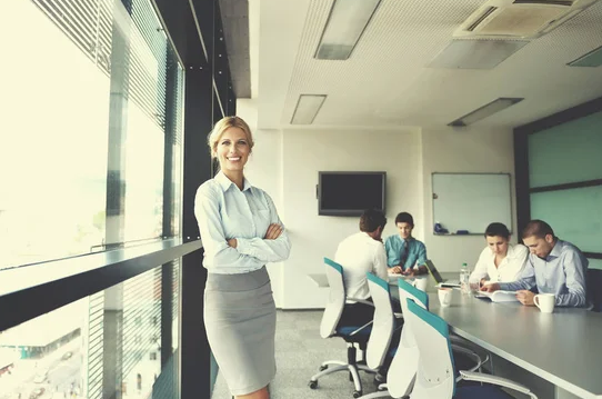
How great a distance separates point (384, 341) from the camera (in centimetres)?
315

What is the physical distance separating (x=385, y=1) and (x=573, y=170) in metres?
4.64

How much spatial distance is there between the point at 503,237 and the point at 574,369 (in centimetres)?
246

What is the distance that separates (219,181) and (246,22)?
304 cm

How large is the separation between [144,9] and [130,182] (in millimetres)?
780

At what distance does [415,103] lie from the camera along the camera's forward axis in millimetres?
5913

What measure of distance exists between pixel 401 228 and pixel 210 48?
133 inches

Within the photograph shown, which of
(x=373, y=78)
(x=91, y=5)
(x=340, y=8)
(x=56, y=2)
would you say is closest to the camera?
(x=56, y=2)

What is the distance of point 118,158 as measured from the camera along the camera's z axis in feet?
4.98

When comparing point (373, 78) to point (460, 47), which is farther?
point (373, 78)

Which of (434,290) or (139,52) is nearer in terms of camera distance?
(139,52)

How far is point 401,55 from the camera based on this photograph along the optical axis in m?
4.18

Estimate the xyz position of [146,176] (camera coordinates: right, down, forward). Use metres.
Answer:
(-0.72, -0.11, 1.99)

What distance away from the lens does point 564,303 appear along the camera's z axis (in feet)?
10.5

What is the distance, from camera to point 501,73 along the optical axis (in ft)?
15.5

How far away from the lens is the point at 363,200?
23.7 ft

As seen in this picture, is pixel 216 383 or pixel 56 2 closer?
pixel 56 2

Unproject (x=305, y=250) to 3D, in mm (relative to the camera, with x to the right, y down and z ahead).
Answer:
(80, 848, 7198)

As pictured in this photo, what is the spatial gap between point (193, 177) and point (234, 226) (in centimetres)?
64

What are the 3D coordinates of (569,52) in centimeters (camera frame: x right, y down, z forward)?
(255, -139, 417)

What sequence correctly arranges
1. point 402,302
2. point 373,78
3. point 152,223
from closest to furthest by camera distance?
point 152,223
point 402,302
point 373,78

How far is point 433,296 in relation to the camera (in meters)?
3.58

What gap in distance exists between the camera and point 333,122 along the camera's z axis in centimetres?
703
